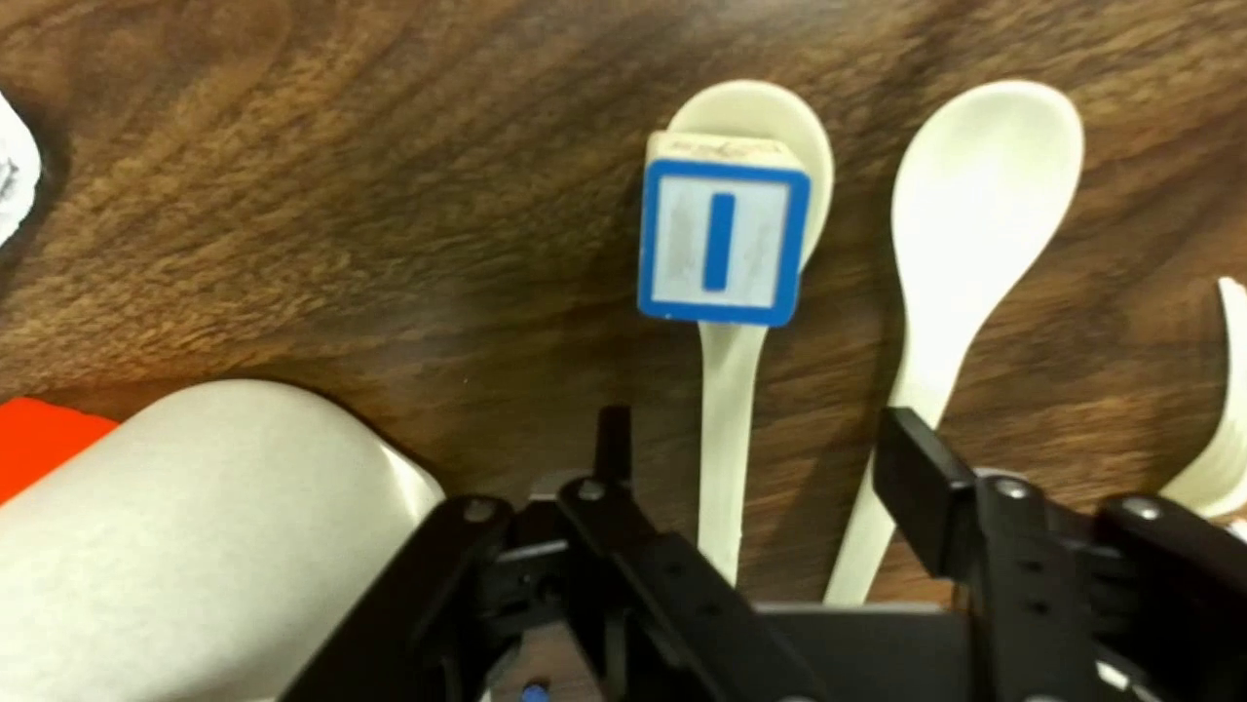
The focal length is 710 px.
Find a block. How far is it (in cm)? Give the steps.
Position in the image: (725, 203)
Opposite edges: (642, 223), (803, 235)
Apparent span = sqrt((803 - 642)**2 + (235 - 223)**2) = 161 px
Actual span ~ 2.8 cm
Distance = focal length * actual span / apparent span = 710 * 2.8 / 161 = 12.3 cm
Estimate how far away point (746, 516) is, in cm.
19.4
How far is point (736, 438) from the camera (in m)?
0.182
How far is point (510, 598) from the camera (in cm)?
11.5
